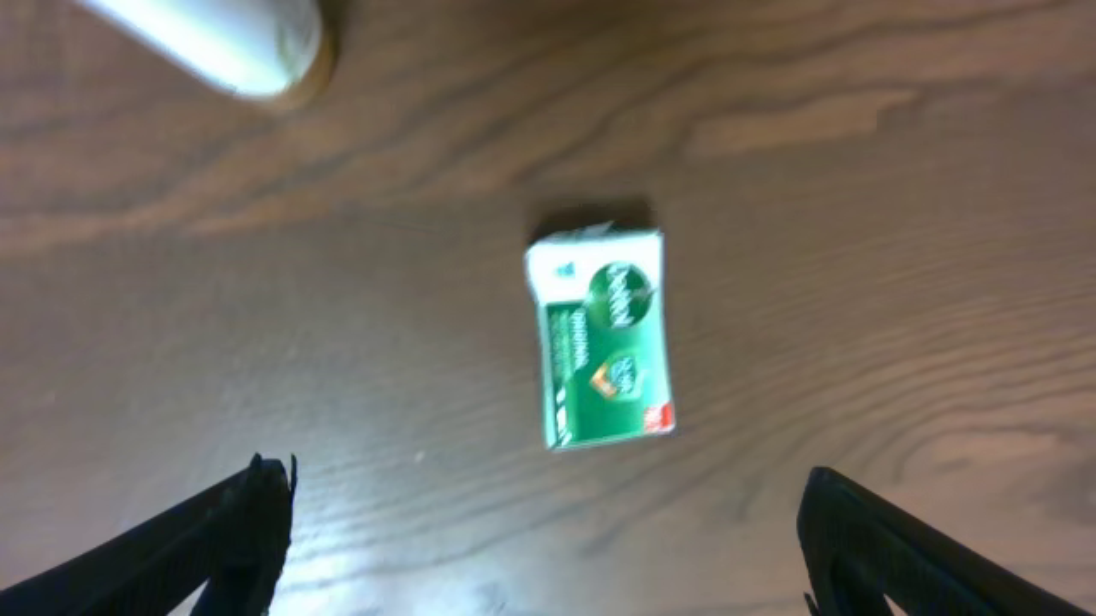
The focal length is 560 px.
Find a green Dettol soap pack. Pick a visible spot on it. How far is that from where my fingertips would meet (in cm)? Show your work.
Where the fingertips would meet: at (541, 509), depth ≈ 9.5 cm
Green Dettol soap pack: at (591, 266), depth ≈ 22.5 cm
Ahead = object depth - fingertip depth = 22.5 - 9.5 = 13.0 cm
Right of the fingertips ≈ 2.0 cm
Down from the fingertips ≈ -5.1 cm
Distance = √(ahead² + right² + down²) = √(13.0² + 2.0² + (-5.1)²) = 14.1 cm
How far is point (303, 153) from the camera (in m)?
0.23
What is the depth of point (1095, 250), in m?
0.29
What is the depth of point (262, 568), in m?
0.09
